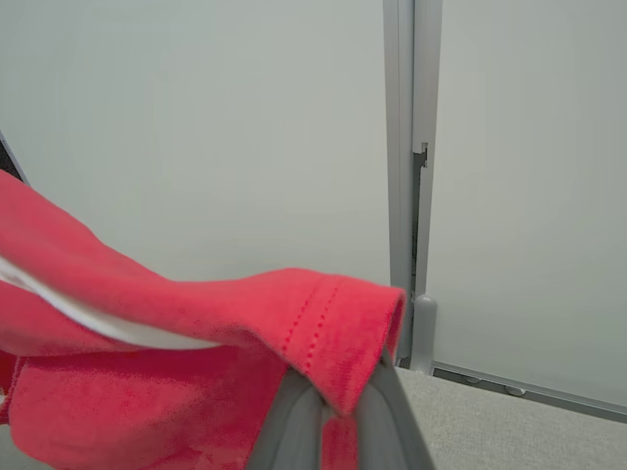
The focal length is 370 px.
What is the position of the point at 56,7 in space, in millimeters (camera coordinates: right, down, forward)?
(-463, -409, 719)

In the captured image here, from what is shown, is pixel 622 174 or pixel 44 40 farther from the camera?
pixel 44 40

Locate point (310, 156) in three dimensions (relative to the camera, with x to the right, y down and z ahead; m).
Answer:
(-0.005, -0.126, 0.626)

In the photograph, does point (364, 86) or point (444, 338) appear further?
point (444, 338)

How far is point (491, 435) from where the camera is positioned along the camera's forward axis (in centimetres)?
28.8

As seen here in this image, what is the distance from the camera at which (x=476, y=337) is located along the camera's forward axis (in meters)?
0.637

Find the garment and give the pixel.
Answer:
(153, 397)

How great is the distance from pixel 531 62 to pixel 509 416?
393 mm

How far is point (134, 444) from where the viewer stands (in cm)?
13.8

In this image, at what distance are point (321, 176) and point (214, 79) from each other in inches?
9.14

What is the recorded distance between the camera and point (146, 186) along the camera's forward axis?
83.7 centimetres

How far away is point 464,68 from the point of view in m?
0.473

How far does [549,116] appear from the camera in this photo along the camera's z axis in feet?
1.480

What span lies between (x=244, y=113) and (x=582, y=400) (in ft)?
2.505

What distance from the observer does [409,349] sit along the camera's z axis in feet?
2.292

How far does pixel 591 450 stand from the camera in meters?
0.266

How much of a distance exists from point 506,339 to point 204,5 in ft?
2.352

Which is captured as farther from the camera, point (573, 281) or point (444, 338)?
point (444, 338)
